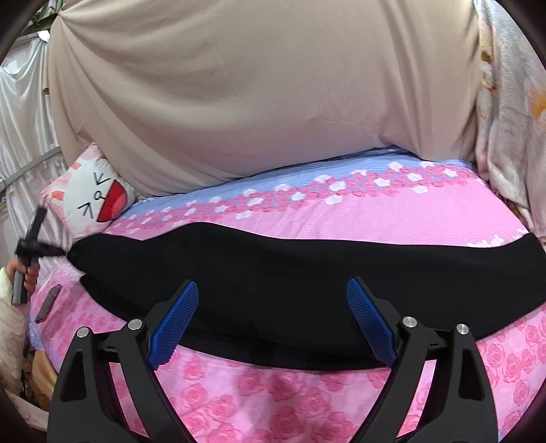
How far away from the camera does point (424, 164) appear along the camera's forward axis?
41.5 centimetres

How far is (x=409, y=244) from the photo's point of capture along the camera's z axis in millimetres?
252

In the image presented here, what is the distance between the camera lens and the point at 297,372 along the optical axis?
16.0 centimetres

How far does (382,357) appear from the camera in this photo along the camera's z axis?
0.06m

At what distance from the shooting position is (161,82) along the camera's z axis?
0.39 m

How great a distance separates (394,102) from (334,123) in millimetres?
161

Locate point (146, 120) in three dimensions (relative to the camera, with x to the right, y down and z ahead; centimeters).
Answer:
(-35.1, -28.9, 46.2)

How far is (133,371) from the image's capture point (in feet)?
0.14

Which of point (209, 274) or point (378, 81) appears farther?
point (378, 81)

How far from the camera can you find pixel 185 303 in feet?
0.32

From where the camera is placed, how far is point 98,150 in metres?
0.65

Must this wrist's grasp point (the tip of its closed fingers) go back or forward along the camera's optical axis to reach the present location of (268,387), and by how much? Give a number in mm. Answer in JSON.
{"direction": "forward", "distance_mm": 23}

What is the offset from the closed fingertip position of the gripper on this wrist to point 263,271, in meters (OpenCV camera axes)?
(-0.013, 0.029, 0.148)

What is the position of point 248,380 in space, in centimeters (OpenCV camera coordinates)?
(-2.3, 15.3, 16.2)

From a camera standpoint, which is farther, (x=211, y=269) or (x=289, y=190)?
(x=289, y=190)

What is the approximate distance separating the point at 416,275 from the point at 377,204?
0.605 feet

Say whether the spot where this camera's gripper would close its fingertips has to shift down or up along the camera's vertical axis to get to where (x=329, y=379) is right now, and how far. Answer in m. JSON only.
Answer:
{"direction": "down", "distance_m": 0.104}

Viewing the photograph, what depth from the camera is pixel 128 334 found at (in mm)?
62

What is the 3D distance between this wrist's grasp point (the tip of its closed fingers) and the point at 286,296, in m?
0.12

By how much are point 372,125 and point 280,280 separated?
41.8 cm

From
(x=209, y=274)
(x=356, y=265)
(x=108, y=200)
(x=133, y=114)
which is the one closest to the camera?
(x=356, y=265)

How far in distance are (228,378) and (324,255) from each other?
0.625 ft

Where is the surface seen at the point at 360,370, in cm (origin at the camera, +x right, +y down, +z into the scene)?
(8.0, 13.3, 14.3)

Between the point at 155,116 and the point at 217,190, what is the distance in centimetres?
29.9

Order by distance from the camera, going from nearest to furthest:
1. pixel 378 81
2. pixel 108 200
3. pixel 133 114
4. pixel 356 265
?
1. pixel 356 265
2. pixel 378 81
3. pixel 133 114
4. pixel 108 200

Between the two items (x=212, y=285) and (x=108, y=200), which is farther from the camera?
(x=108, y=200)

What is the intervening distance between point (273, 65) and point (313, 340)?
473 millimetres
